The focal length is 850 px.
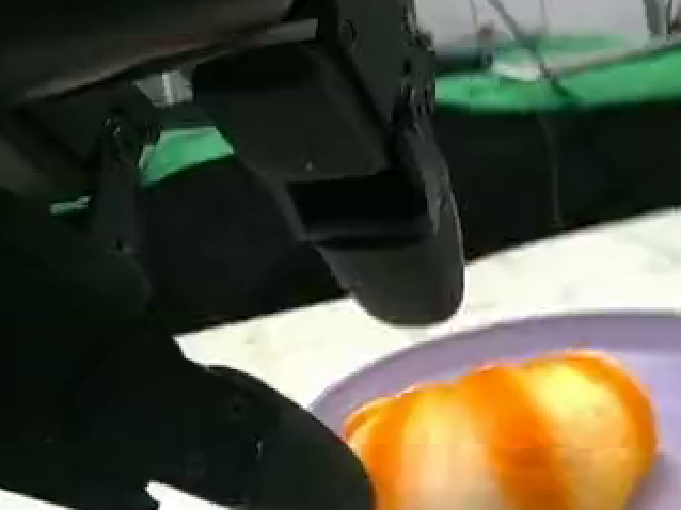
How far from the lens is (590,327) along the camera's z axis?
36.5cm

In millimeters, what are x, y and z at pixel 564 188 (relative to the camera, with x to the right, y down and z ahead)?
(232, -69, 881)

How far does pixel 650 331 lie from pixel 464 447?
14.9 centimetres

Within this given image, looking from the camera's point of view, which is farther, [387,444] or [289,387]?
[289,387]

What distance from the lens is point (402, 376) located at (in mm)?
356

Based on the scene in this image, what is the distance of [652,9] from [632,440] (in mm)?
1317

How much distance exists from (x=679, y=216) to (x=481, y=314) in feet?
0.70

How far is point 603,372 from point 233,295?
656mm

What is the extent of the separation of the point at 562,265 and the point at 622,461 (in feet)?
1.03

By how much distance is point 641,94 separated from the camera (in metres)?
0.86

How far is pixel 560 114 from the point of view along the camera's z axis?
86.3 centimetres

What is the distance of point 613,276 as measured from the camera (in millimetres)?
509

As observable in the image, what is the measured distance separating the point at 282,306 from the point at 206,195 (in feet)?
0.47

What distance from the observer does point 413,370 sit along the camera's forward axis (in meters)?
0.36

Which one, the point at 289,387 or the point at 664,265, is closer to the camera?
the point at 289,387

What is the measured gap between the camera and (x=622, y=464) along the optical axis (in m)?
0.24

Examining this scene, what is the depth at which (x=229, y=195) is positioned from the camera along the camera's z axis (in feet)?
2.83

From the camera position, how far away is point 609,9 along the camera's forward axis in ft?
6.82

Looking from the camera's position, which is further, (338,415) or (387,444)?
(338,415)

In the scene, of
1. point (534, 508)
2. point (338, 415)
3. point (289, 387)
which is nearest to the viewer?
point (534, 508)

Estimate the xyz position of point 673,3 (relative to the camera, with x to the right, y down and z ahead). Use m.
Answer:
(0.557, -0.424, 1.418)

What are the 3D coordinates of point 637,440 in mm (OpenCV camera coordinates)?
(88, 55, 253)

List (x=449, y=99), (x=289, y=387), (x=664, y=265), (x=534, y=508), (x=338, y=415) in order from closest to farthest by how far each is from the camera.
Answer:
(x=534, y=508) → (x=338, y=415) → (x=289, y=387) → (x=664, y=265) → (x=449, y=99)
